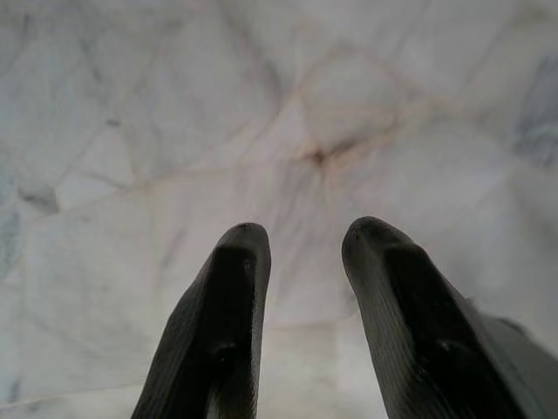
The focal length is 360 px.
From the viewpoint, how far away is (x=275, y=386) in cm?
70.0

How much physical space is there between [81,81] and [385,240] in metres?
1.014

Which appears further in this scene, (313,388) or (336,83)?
(336,83)

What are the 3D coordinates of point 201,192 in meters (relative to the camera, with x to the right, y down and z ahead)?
(-0.184, -0.035, 0.797)

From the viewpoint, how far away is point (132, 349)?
80.0 cm

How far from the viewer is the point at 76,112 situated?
87.3 cm

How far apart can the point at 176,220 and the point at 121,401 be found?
434mm

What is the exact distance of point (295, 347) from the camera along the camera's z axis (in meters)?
0.698

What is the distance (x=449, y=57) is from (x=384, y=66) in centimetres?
15.3

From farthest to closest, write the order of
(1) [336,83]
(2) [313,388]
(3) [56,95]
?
(3) [56,95] > (1) [336,83] > (2) [313,388]

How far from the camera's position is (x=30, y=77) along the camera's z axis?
0.908 metres

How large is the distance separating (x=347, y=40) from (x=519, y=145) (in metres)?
0.430

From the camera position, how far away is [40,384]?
835mm

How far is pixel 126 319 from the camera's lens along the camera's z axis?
2.647ft

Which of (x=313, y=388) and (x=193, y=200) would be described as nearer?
(x=313, y=388)

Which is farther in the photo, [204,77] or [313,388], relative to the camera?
[204,77]

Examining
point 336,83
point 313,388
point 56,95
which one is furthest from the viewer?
point 56,95

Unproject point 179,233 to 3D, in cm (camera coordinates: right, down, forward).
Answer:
(-23.6, 5.8, 79.7)

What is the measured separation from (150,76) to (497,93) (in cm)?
80.5

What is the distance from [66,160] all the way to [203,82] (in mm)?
397

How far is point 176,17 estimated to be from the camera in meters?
0.854

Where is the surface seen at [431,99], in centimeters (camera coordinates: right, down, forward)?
(32.6, -23.7, 76.6)

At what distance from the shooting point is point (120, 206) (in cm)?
83.0
